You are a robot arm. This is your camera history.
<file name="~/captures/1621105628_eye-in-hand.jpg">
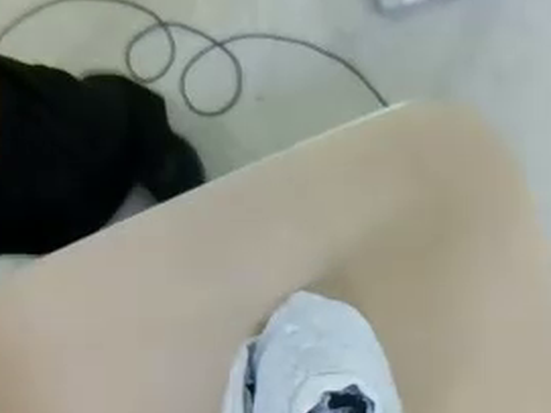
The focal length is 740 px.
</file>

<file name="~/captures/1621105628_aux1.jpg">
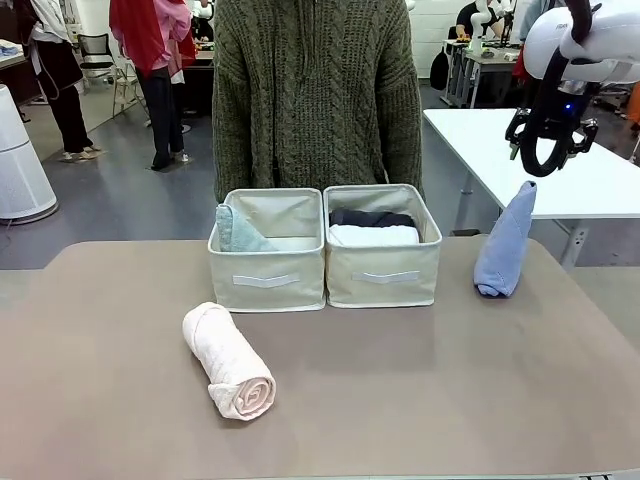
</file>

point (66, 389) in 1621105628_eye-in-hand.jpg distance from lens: 396 mm
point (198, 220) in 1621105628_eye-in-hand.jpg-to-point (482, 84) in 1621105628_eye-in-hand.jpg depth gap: 859 mm
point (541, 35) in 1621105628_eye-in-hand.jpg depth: 1226 mm
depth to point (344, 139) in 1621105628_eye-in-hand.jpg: 371 mm
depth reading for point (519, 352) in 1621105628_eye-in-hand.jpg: 362 mm
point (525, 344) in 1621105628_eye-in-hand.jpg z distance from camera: 362 mm
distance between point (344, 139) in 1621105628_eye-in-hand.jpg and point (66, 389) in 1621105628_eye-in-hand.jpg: 206 mm
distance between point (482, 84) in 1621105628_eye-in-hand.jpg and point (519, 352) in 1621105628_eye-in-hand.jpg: 954 mm
